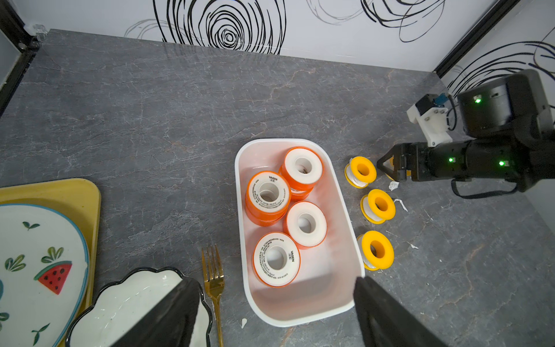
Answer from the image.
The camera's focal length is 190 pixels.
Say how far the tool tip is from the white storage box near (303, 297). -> roughly 23.3 cm
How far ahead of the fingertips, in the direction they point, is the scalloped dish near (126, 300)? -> roughly 8.6 cm
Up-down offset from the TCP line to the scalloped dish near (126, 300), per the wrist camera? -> down: 14.8 cm
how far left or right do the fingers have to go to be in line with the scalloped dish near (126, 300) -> left: 18.4 cm
